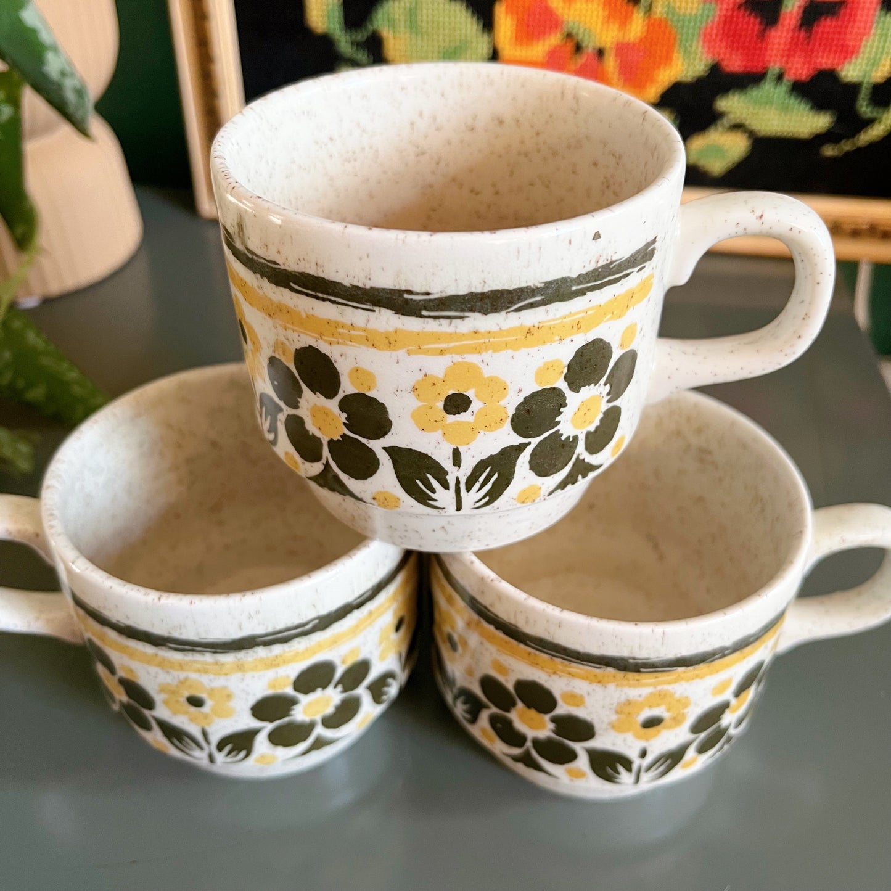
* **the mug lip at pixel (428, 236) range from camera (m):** 0.22
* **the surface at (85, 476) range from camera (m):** 0.29
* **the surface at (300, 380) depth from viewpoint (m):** 0.24
